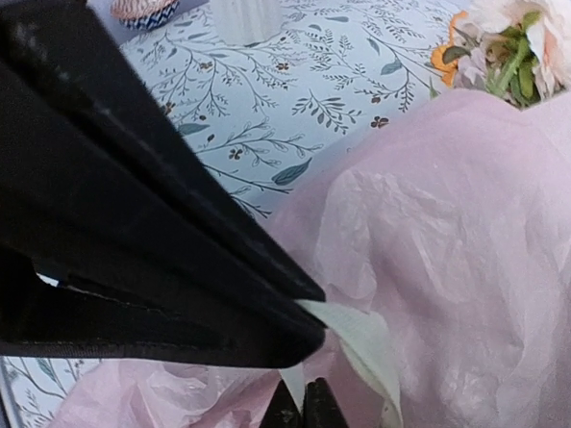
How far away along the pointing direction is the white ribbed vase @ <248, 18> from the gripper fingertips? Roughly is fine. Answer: Around 32 cm.
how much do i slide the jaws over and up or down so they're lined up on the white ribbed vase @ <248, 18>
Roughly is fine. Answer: Left: 5 cm, up: 16 cm.
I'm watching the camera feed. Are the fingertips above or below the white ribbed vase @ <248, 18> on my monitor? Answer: Below.
